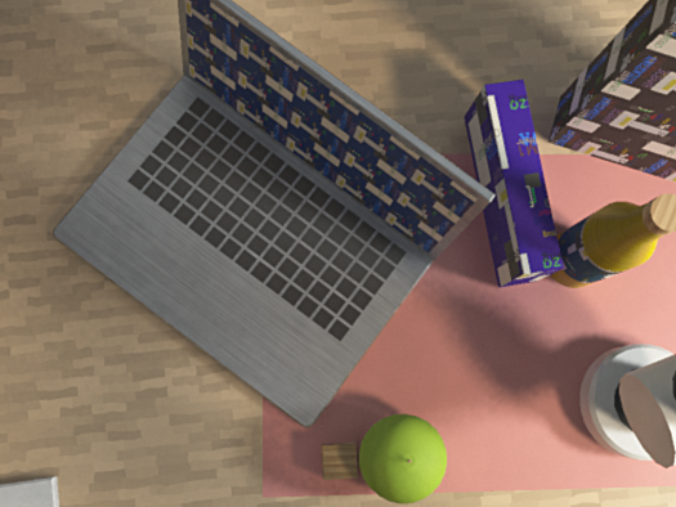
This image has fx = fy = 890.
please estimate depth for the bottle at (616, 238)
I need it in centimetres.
Approximately 75.1 centimetres
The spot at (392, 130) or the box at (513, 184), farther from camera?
The box at (513, 184)
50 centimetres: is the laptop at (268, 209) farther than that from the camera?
Yes
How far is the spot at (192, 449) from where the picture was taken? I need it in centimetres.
Approximately 86.1 centimetres
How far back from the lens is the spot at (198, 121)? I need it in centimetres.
Approximately 90.2 centimetres
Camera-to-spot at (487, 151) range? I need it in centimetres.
Approximately 86.5 centimetres
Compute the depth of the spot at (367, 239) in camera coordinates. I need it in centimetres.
Approximately 89.2 centimetres
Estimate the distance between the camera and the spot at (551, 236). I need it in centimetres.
Approximately 81.8 centimetres
